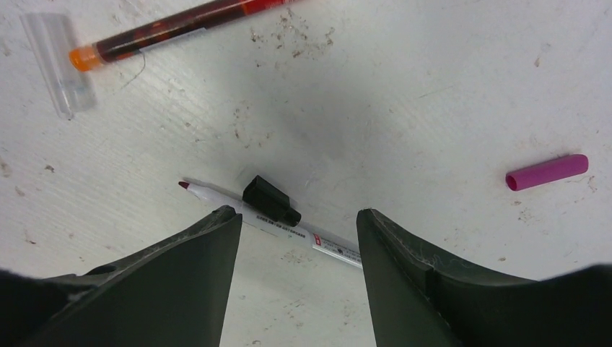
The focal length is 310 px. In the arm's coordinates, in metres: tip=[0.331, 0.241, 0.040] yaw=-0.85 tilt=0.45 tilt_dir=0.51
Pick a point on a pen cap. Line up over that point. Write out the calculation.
Pen cap: at (47, 27)
Spot straight below the gripper: (293, 184)
Error right in the picture ≈ -0.100 m
Error up in the picture ≈ 0.080 m
Picture right, in the arm's axes = (cos(yaw), sin(yaw)) = (cos(-0.85), sin(-0.85)) = (0.660, -0.751)
Picture up, in the arm's axes = (-sin(yaw), cos(yaw)) = (0.751, 0.660)
Move = error right × picture right + error up × picture up = -0.100 × (0.660, -0.751) + 0.080 × (0.751, 0.660) = (-0.006, 0.128) m
Goal = tip + move = (0.331, 0.241) + (-0.006, 0.128) = (0.325, 0.369) m
Distance to move = √((-0.006)² + 0.128²) = 0.128 m
Lined up already (within 0.02 m)? 0.128 ≥ 0.02, so no
